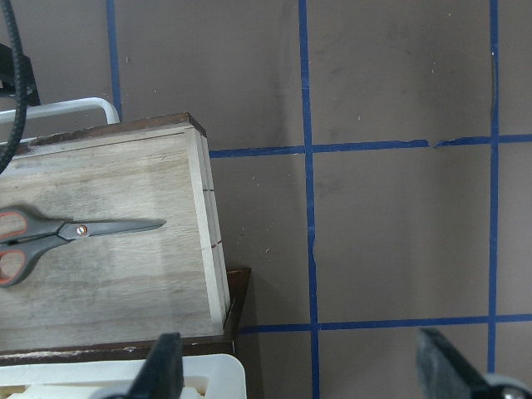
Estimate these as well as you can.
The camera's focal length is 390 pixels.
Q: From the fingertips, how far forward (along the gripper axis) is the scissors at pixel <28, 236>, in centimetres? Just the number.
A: 21.9
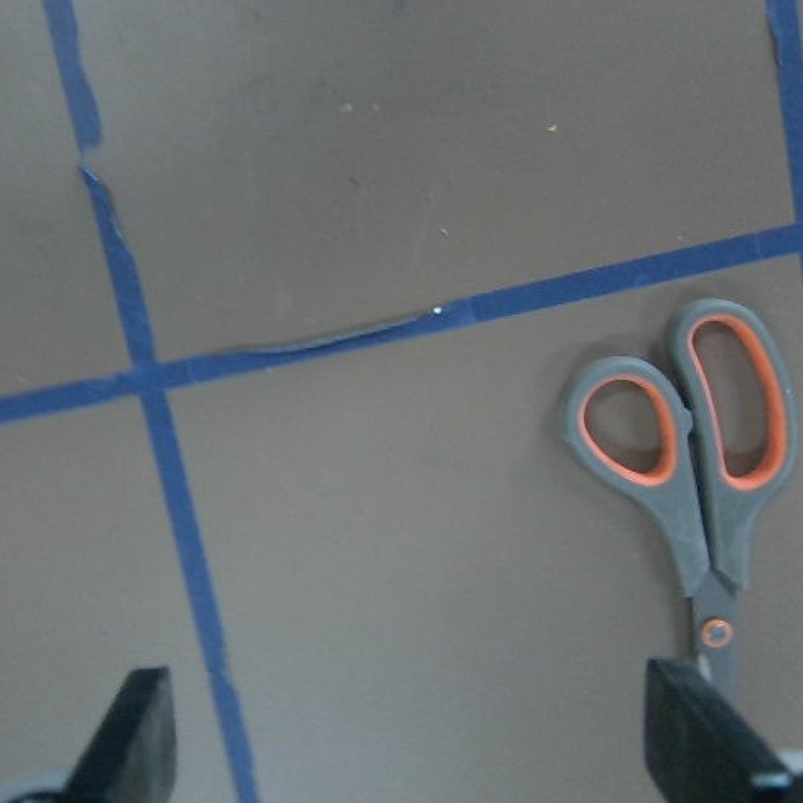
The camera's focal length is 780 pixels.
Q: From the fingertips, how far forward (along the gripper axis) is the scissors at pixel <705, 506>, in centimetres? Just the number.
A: 12.6
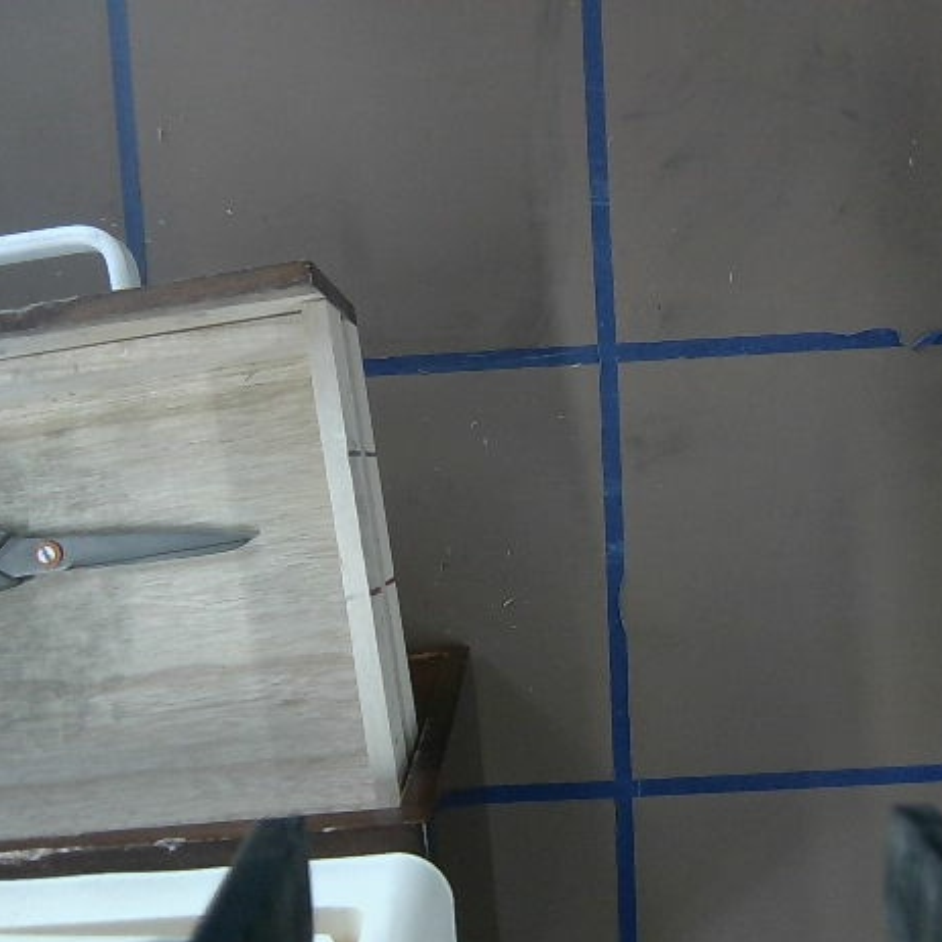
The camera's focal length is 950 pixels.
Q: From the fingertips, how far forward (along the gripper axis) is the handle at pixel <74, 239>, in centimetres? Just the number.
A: 20.4
